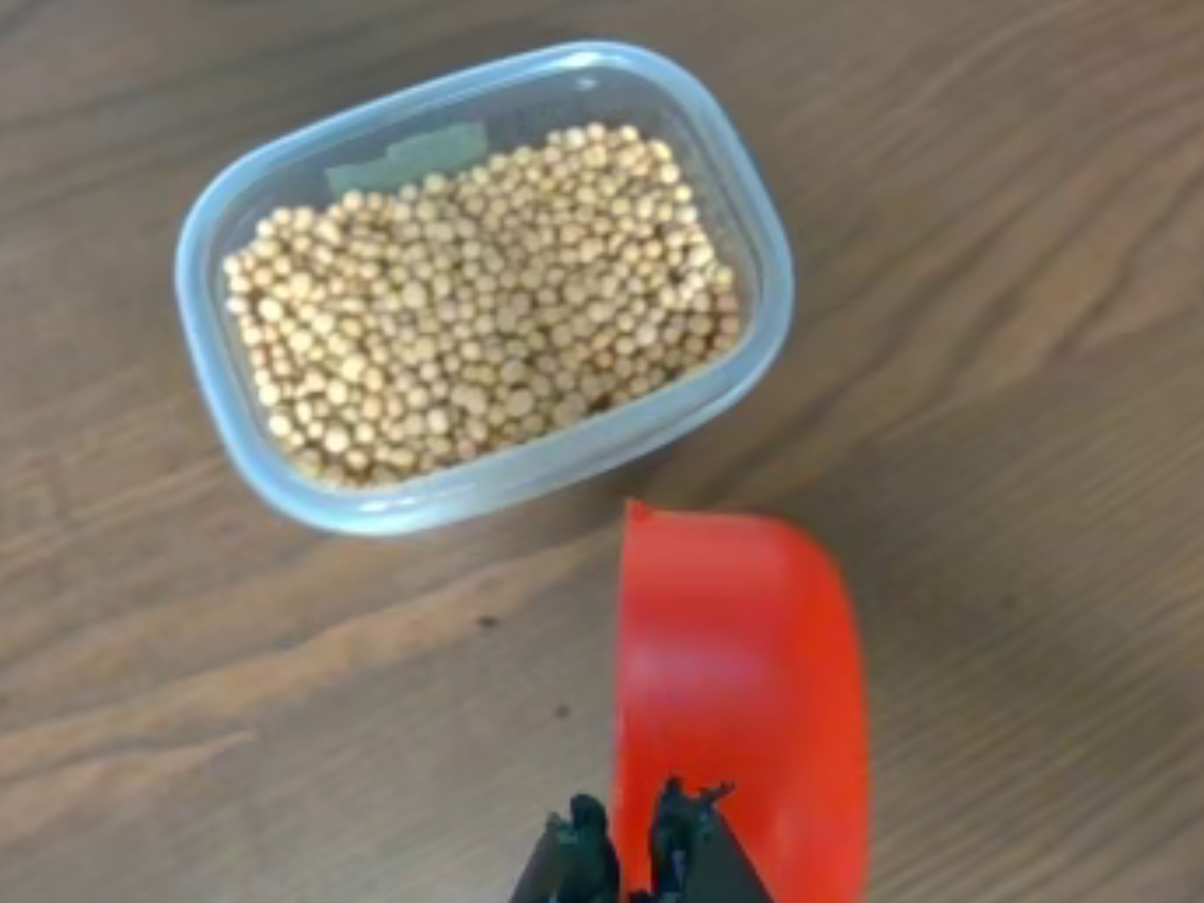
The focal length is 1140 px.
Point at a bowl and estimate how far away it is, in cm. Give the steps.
Position in the image: (488, 110)
Opposite edges: (204, 387), (765, 189)
Size in pixels = sqrt((765 - 204)^2 + (387 - 189)^2) = 595 px
Physical size: about 16.0 cm
Depth = focal length * physical size / size in pixels = 1140 * 16.0 / 595 = 30.7 cm
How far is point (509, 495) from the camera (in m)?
0.29
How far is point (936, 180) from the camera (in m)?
0.40
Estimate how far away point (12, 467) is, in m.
0.36
